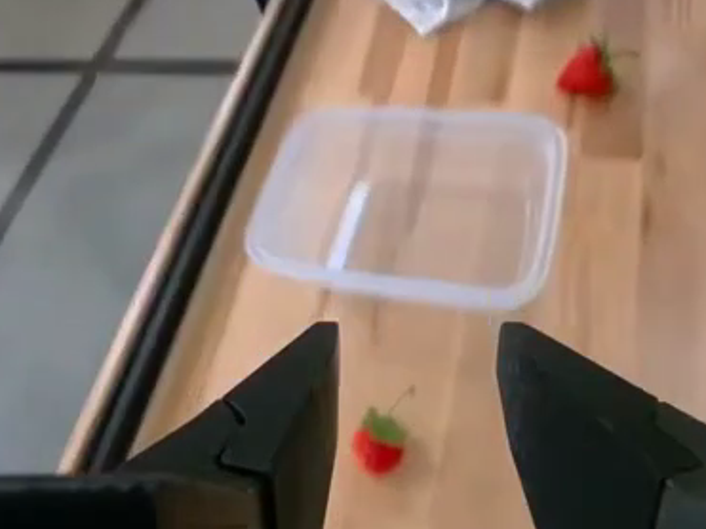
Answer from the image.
Prompt: Which way, and how far, should the hand shift sideways to be centered on the small strawberry near (379, 438)?
Response: 0.3in to the left

Prompt: Are the gripper fingertips closer than 10in to the red strawberry near (587, 77)? Reply YES or NO.
Response: NO

Prompt: How far does the hand need to go straight ahead to be even with the small strawberry near (379, 438)?
Response: 6.8in

Prompt: The small strawberry near (379, 438): how far above or below the gripper axis, as the wrist camera sees it?
Response: 5.9in down

